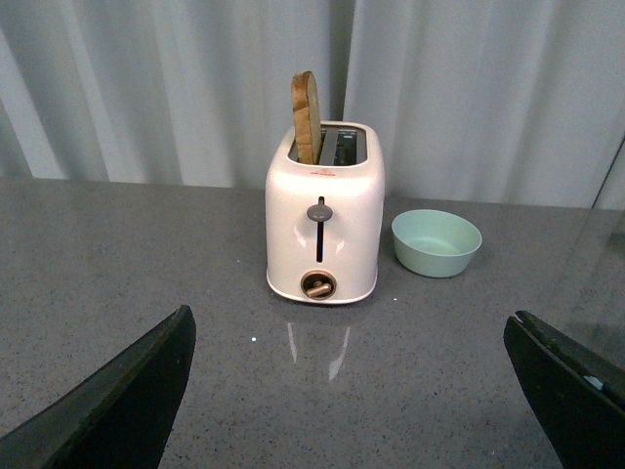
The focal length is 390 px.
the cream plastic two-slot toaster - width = 12.0 cm
